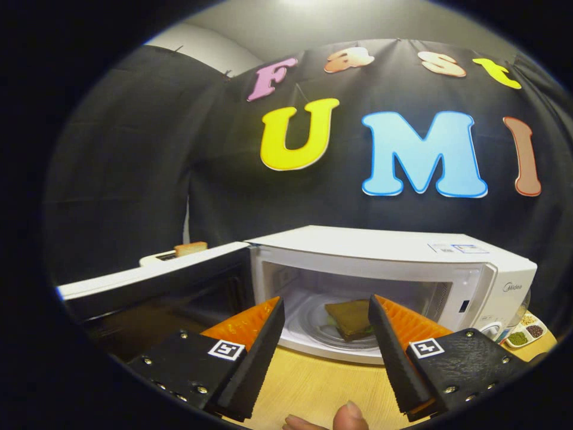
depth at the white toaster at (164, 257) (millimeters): 441
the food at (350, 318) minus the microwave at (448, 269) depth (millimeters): 150
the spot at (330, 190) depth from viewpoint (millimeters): 549
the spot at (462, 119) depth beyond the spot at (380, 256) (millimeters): 115
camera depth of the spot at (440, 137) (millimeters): 363
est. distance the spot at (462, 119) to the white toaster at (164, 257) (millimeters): 935
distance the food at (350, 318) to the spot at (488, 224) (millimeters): 444
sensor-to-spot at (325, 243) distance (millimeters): 284
